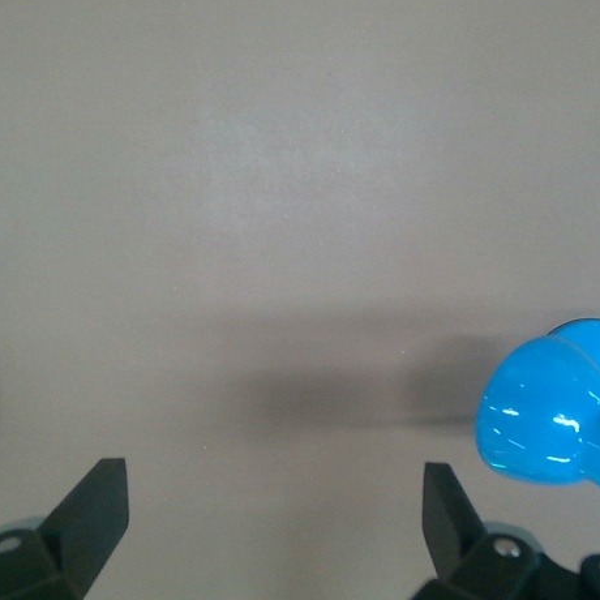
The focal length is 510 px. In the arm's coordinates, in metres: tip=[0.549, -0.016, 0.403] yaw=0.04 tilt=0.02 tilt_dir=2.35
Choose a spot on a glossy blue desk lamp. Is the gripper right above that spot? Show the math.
Glossy blue desk lamp: pixel (558, 423)
Where the gripper would land: (306, 305)
Gap right in the image ≈ 0.177 m
Gap up in the image ≈ -0.052 m
Image right, in the arm's axes = (cos(yaw), sin(yaw)) = (cos(0.04), sin(0.04)) = (0.999, 0.040)
Image up, in the arm's axes = (-sin(yaw), cos(yaw)) = (-0.040, 0.999)
Move = gap right · image right + gap up · image up = 0.177 · (0.999, 0.040) + (-0.052) · (-0.040, 0.999) = (0.179, -0.045) m
Goal = tip + move = (0.549, -0.016) + (0.179, -0.045) = (0.728, -0.061) m
Length of the move = √(0.179² + (-0.045)²) = 0.185 m
Lined up (within 0.02 m)? 0.185 ≥ 0.02, so no
